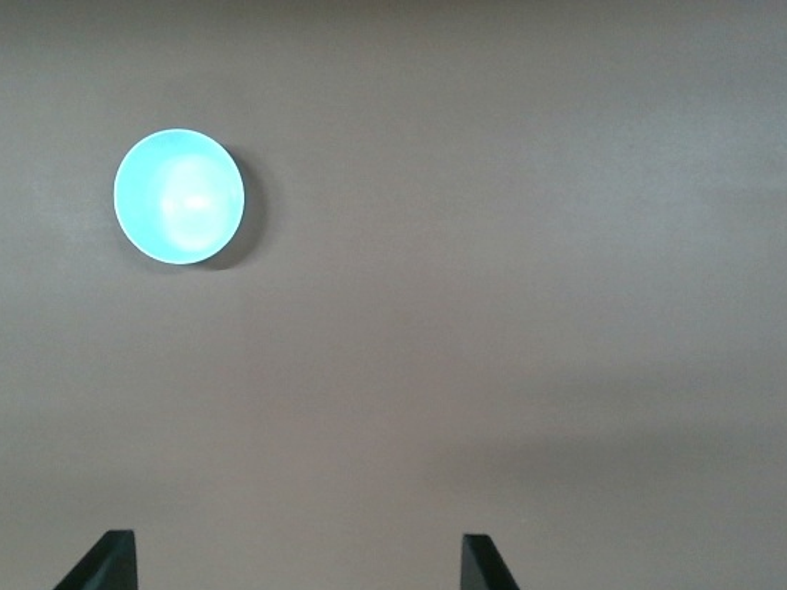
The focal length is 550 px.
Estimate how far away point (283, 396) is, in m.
0.561
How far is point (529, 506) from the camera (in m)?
0.567
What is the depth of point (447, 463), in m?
0.564
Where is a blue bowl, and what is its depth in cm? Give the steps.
Pixel: (180, 189)
Edge pixels: (179, 130), (179, 263)
Size in the image = 263 - 130 = 133 px
True size ≈ 12.0 cm
Depth = focal length × true size / size in the image = 550 × 12.0 / 133 = 49.6 cm
